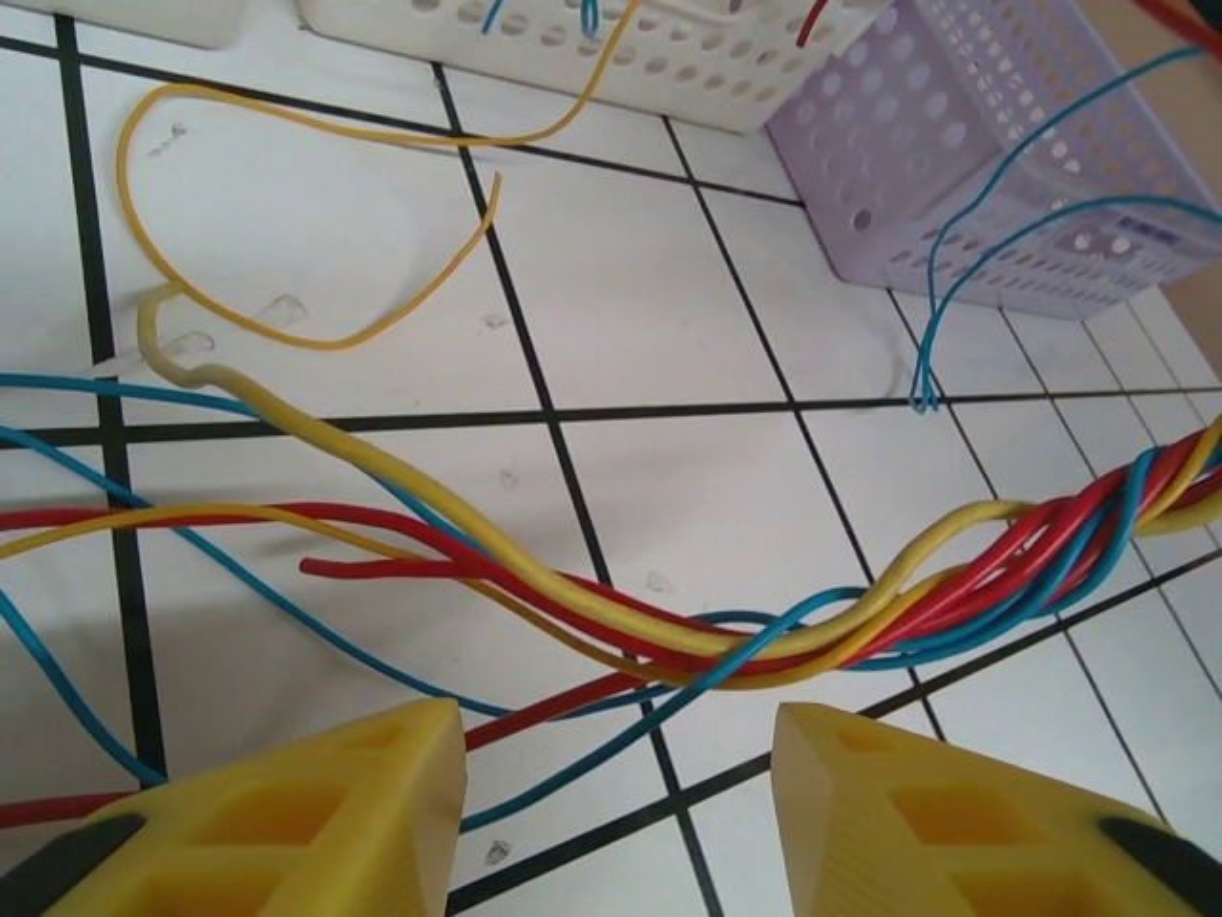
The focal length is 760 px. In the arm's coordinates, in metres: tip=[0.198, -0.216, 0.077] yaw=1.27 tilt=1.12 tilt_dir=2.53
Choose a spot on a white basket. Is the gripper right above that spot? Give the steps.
White basket: at (694, 62)
Where the gripper would land: (424, 807)
Gap right in the image ~ 0.053 m
Gap up in the image ~ 0.249 m
Image right, in the arm's axes = (cos(yaw), sin(yaw)) = (cos(1.27), sin(1.27)) = (0.296, 0.955)
Image up, in the arm's axes = (-sin(yaw), cos(yaw)) = (-0.955, 0.296)
Move = gap right * image right + gap up * image up = 0.053 * (0.296, 0.955) + 0.249 * (-0.955, 0.296) = (-0.222, 0.124) m
New position = tip + move = (0.198, -0.216) + (-0.222, 0.124) = (-0.024, -0.092) m
Length of the move = sqrt((-0.222)**2 + 0.124**2) = 0.254 m
Lined up (within 0.02 m)? 0.254 >= 0.02, so no
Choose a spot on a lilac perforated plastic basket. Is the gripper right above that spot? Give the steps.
Lilac perforated plastic basket: at (902, 128)
Where the gripper would land: (424, 807)
Gap right in the image ~ 0.132 m
Gap up in the image ~ 0.239 m
Image right, in the arm's axes = (cos(yaw), sin(yaw)) = (cos(1.27), sin(1.27)) = (0.296, 0.955)
Image up, in the arm's axes = (-sin(yaw), cos(yaw)) = (-0.955, 0.296)
Move = gap right * image right + gap up * image up = 0.132 * (0.296, 0.955) + 0.239 * (-0.955, 0.296) = (-0.189, 0.197) m
New position = tip + move = (0.198, -0.216) + (-0.189, 0.197) = (0.009, -0.019) m
Length of the move = sqrt((-0.189)**2 + 0.197**2) = 0.273 m
Lined up (within 0.02 m)? 0.273 >= 0.02, so no
